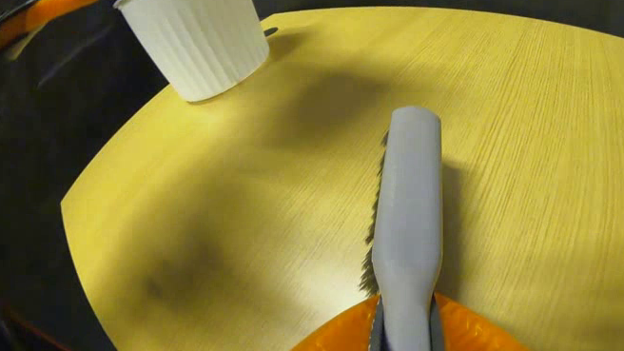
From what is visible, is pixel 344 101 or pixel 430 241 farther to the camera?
pixel 344 101

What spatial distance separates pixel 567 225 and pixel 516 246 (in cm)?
3.5

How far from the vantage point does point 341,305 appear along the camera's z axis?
0.492ft

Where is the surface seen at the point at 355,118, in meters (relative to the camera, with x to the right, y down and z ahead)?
(0.033, -0.051, 0.235)

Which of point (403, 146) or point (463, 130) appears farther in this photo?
point (463, 130)

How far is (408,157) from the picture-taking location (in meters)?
0.129

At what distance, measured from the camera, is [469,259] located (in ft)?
0.450

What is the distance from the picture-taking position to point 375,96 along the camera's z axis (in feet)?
0.797

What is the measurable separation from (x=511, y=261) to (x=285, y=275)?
0.418 feet

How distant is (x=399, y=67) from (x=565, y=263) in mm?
230

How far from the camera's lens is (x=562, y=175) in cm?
13.8

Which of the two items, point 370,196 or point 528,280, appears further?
point 370,196

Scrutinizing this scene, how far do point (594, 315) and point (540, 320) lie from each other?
0.101ft

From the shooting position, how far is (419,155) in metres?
0.128

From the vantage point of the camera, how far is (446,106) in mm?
208

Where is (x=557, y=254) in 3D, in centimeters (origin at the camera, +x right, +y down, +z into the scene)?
(12.3, 5.0, 11.5)

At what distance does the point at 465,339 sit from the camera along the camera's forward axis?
0.083 m
